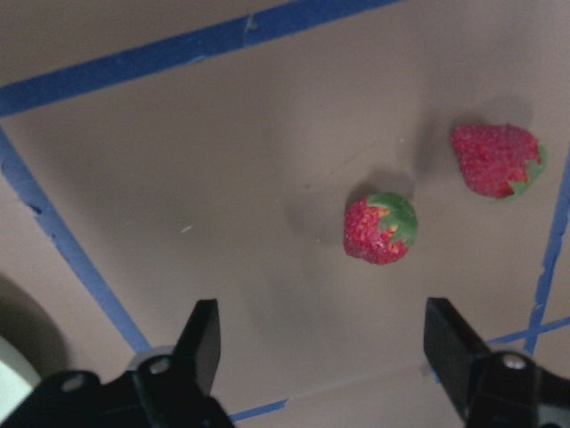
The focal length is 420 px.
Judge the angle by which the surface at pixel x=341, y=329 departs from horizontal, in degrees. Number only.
0
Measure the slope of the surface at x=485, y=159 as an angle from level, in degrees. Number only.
54
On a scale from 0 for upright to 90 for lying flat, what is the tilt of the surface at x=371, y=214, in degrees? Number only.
30
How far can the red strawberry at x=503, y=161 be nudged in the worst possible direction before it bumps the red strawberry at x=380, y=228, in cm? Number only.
2.5
